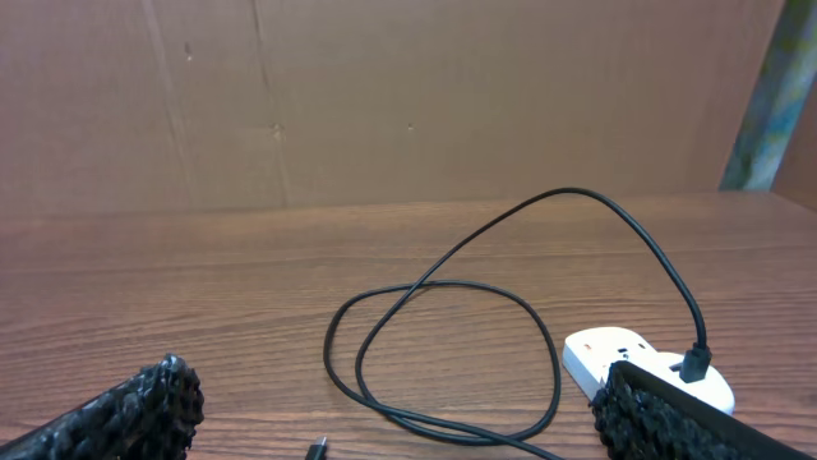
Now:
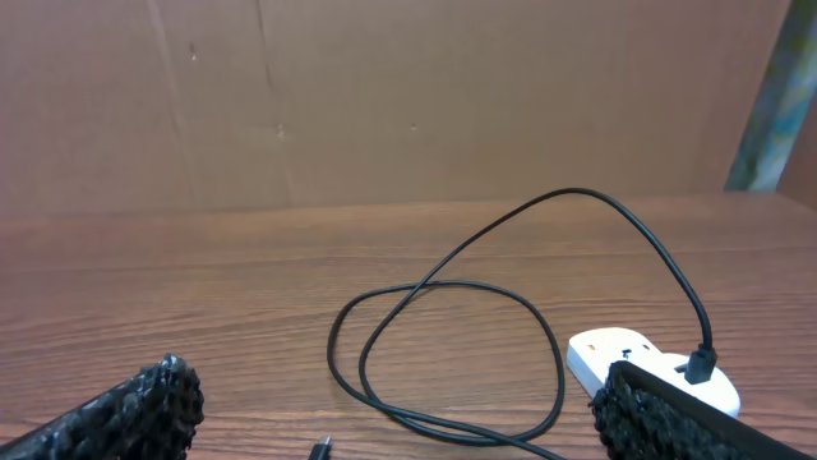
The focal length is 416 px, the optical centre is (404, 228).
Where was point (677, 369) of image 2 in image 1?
[672, 368]
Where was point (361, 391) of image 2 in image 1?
[358, 392]
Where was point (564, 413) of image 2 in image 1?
[560, 412]
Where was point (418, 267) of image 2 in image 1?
[415, 267]
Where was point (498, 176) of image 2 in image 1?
[494, 176]
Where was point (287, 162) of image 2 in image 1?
[284, 163]
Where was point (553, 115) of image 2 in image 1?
[549, 115]
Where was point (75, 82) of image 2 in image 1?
[70, 82]
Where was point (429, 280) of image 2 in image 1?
[425, 280]
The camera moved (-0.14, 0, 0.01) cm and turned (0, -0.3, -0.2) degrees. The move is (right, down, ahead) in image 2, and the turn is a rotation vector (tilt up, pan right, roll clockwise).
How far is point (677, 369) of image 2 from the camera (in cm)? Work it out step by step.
Match in image 1: (672, 368)
Lens distortion: small
Without the rotation = (672, 368) rotated by (0, 0.3, 0.2) degrees = (675, 369)
Disparity in x = 675 − 677 = -2 px, too small to triangulate
Depth ≈ 25.6 cm
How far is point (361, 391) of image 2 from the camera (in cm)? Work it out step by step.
Match in image 1: (358, 392)
Lens distortion: small
Without the rotation = (358, 392) rotated by (0, 0.3, 0.2) degrees = (360, 392)
Disparity in x = 360 − 361 = -1 px, too small to triangulate
Depth ≈ 32.4 cm
